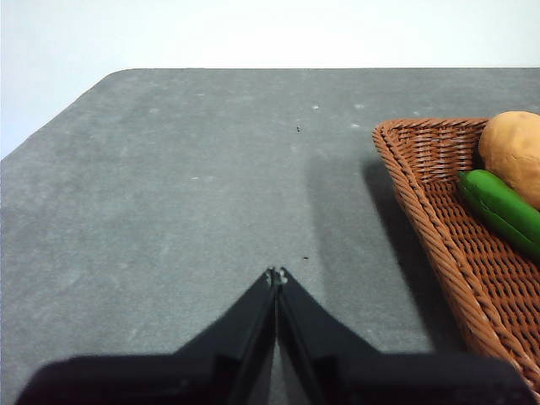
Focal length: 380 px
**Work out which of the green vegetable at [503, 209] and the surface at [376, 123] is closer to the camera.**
The green vegetable at [503, 209] is closest.

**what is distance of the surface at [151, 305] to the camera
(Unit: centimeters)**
The surface at [151, 305] sits about 26.3 cm away.

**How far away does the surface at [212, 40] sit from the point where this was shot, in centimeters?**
70.0 cm from the camera.

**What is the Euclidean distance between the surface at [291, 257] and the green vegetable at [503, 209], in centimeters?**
The distance is about 16.8 cm.

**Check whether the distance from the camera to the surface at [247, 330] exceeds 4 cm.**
yes

